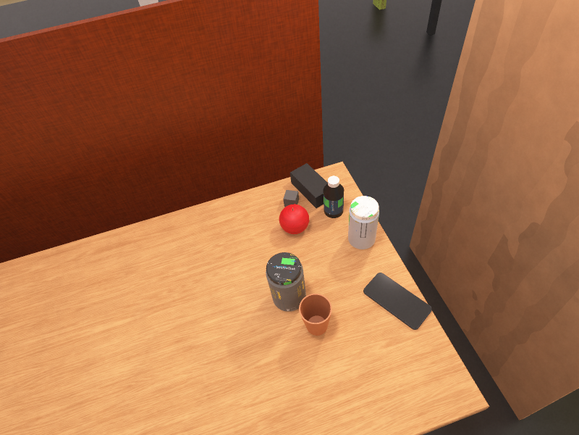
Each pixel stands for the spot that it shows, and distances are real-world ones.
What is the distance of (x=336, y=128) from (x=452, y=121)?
1221 millimetres

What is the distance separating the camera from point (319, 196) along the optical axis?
3.559 ft

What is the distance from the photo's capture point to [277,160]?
1.424m

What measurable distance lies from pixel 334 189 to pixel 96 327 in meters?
0.684

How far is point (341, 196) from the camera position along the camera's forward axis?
3.381 ft

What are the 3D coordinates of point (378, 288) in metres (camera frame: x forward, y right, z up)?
(0.936, 0.214, -0.172)

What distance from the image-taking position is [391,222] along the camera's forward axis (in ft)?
6.246

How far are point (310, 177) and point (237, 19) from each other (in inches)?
18.07

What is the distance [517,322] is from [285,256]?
0.812m

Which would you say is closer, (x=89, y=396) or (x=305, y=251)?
(x=89, y=396)

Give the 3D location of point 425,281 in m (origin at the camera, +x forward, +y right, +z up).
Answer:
(1.694, 0.592, -0.279)

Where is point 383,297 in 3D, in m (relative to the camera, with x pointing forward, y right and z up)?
(0.921, 0.222, -0.190)

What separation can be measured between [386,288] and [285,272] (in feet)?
0.876

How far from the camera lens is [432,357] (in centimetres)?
83.4

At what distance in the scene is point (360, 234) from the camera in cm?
96.2

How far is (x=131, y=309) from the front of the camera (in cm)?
97.1

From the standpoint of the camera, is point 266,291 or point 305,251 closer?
point 266,291

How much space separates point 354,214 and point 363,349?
0.305 metres

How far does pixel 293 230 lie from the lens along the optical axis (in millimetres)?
1024

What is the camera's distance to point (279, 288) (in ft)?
2.740
